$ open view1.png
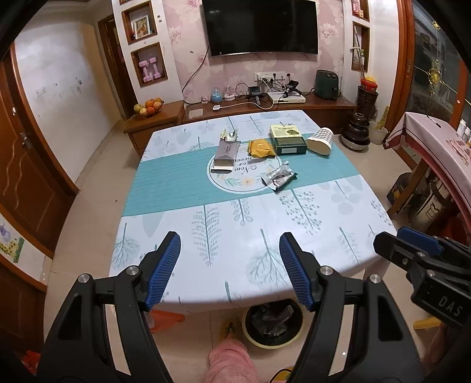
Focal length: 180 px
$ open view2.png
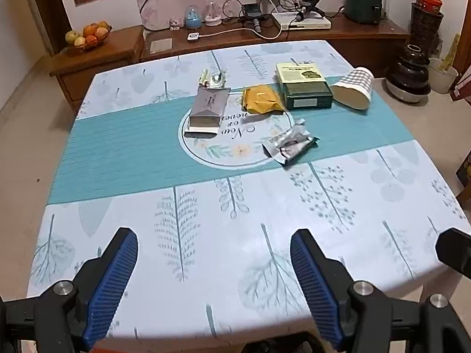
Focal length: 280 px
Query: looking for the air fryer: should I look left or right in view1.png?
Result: Right
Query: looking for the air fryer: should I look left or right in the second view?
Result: Right
